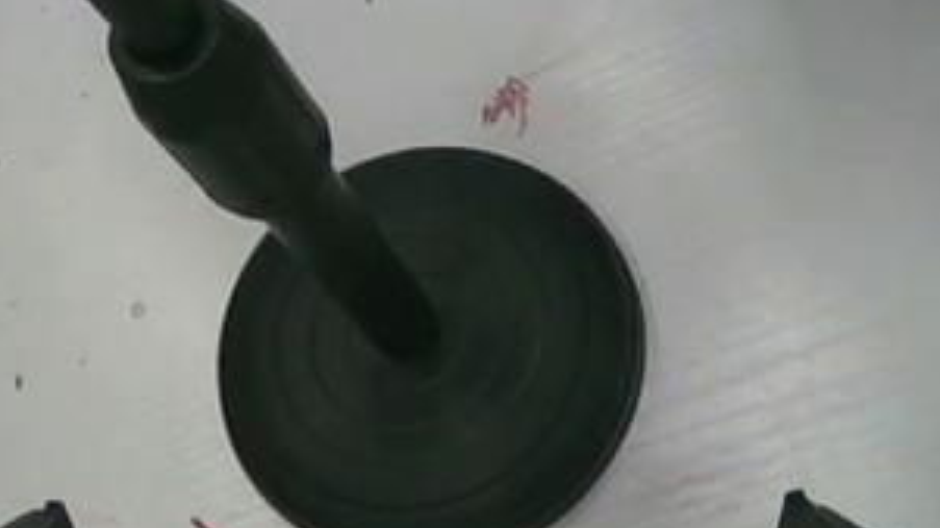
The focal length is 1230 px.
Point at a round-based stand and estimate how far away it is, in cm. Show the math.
Position in the image: (435, 463)
Opposite edges: (281, 512), (585, 207)
Apparent size = √((585 - 281)² + (512 - 207)²) = 431 px
Actual size ≈ 10.8 cm
Distance from the camera = focal length × actual size / apparent size = 1230 × 10.8 / 431 = 30.8 cm
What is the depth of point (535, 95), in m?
0.335
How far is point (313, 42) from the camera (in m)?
0.358
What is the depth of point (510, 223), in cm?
31.2
